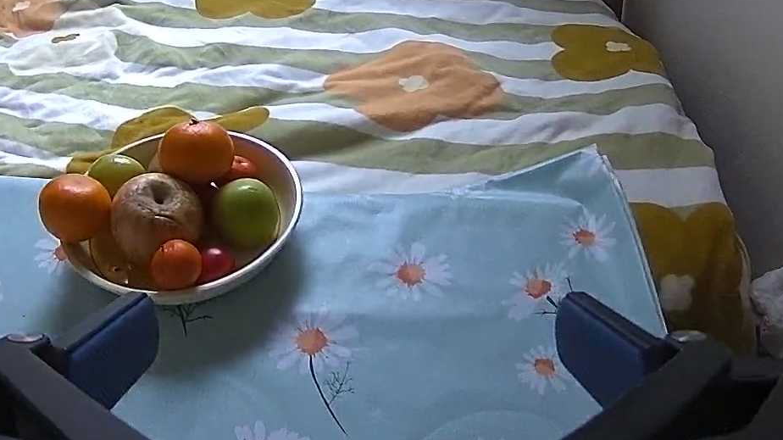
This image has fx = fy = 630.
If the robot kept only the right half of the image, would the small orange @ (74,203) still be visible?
no
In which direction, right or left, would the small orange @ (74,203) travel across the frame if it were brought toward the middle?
right
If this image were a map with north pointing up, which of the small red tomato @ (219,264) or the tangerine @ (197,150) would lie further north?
the tangerine
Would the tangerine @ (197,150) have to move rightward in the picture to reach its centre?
yes
